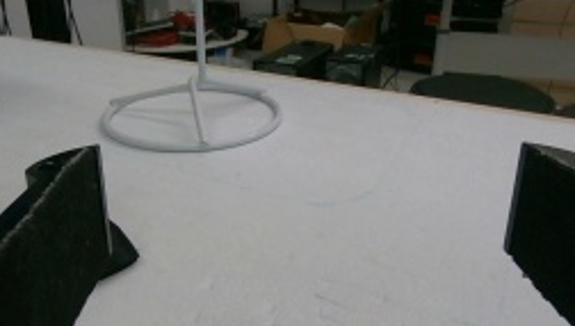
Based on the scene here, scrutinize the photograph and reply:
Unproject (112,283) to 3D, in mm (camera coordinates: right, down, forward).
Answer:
(-73, 50, 202)

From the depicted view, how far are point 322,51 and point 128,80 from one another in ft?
4.688

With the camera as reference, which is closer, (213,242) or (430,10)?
(213,242)

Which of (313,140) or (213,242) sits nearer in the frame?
(213,242)

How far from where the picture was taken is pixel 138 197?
0.877 ft

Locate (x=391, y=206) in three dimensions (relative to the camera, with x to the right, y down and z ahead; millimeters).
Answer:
(54, 23, 267)

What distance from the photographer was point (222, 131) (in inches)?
13.94

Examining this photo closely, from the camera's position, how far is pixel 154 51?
2.791 meters

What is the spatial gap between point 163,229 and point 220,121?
0.473 ft

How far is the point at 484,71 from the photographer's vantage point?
1820 millimetres

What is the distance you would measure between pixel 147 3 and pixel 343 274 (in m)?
3.244

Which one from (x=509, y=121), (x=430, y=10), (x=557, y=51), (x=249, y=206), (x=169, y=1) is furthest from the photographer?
(x=169, y=1)

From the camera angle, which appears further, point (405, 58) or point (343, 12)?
point (343, 12)

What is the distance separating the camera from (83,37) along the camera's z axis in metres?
1.859

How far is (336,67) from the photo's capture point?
1.803 metres

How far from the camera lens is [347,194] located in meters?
0.277

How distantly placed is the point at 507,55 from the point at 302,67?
0.726 meters

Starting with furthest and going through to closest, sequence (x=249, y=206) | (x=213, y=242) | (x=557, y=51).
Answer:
(x=557, y=51), (x=249, y=206), (x=213, y=242)

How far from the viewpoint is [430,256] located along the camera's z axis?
0.228 meters

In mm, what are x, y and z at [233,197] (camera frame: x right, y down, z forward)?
(-30, 19, 270)

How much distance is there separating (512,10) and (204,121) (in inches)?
91.91

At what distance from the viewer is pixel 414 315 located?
193 millimetres

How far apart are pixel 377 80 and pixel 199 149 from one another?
173.2cm
